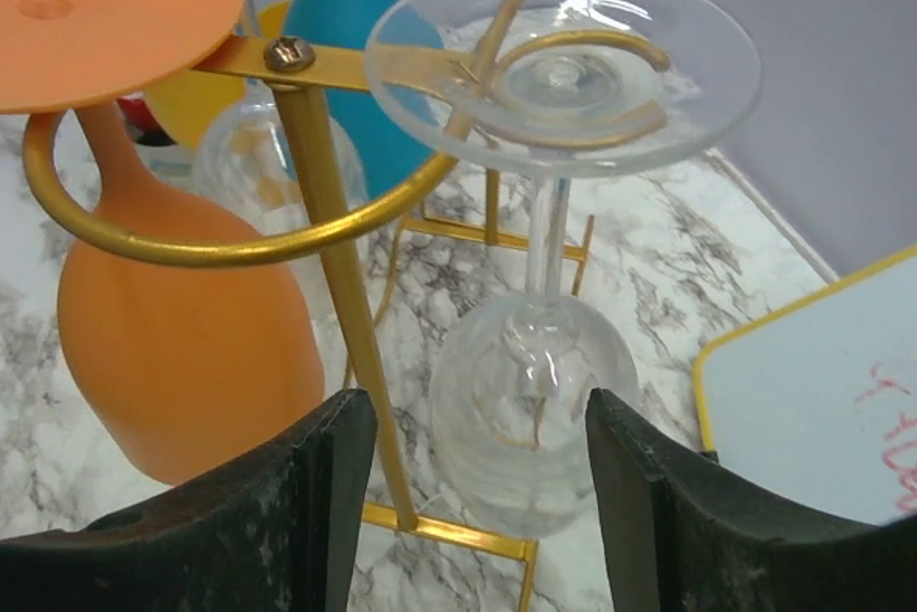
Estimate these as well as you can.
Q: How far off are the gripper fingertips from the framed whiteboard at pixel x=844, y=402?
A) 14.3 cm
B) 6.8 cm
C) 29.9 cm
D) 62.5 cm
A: C) 29.9 cm
